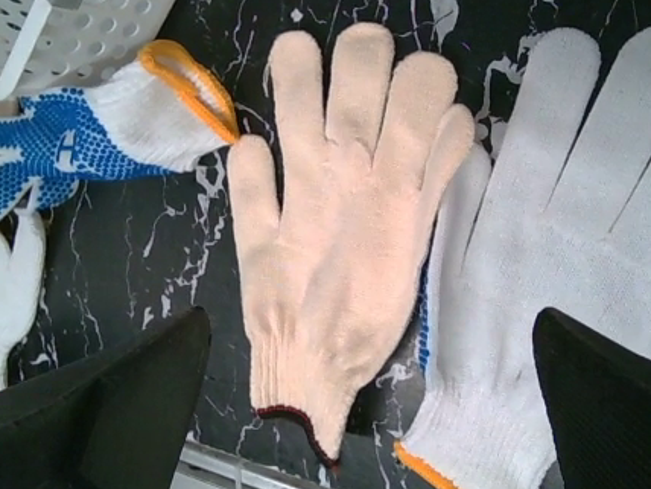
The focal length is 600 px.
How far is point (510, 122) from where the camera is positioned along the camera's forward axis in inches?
9.93

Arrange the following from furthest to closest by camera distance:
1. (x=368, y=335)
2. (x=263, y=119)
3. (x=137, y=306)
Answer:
(x=137, y=306), (x=263, y=119), (x=368, y=335)

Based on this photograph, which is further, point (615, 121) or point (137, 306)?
point (137, 306)

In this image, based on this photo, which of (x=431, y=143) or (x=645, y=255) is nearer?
(x=645, y=255)

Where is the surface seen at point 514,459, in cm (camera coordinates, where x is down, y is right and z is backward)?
(9.9, 8.7, -26.7)

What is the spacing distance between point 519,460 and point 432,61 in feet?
0.610

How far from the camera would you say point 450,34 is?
0.865 ft

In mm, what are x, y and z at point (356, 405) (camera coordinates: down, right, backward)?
(87, 17, -322)

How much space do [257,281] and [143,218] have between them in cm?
10.0

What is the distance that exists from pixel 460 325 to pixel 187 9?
0.229m

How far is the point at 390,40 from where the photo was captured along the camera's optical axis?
0.277 meters

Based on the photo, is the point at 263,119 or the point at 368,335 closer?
the point at 368,335

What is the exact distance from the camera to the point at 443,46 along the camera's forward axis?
266 millimetres

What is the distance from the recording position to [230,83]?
0.333 m

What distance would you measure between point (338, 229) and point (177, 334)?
0.583 ft

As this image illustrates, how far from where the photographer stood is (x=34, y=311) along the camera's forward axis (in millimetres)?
455

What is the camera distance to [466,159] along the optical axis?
26.4cm

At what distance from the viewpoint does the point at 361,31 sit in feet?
0.926

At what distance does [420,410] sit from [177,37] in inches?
9.64

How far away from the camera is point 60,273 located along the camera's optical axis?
436 mm

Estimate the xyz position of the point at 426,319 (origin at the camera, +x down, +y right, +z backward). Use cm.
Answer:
(3.4, 4.6, -26.8)

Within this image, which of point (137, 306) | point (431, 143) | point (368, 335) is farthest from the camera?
point (137, 306)

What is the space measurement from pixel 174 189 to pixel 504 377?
21.9cm
